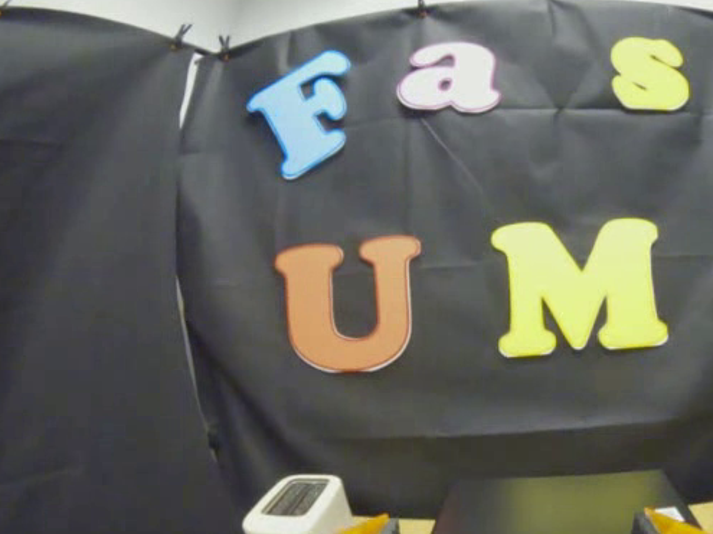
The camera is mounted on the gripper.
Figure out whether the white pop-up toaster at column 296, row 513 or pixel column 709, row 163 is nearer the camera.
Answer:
The white pop-up toaster at column 296, row 513
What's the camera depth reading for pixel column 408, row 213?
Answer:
Roughly 98.8 cm
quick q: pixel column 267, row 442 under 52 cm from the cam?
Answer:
No
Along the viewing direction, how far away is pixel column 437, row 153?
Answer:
Roughly 99.4 cm
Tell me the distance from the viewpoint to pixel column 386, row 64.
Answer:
Roughly 107.0 cm
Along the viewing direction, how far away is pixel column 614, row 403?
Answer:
Roughly 76.8 cm
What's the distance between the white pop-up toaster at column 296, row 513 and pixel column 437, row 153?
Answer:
Roughly 84.4 cm
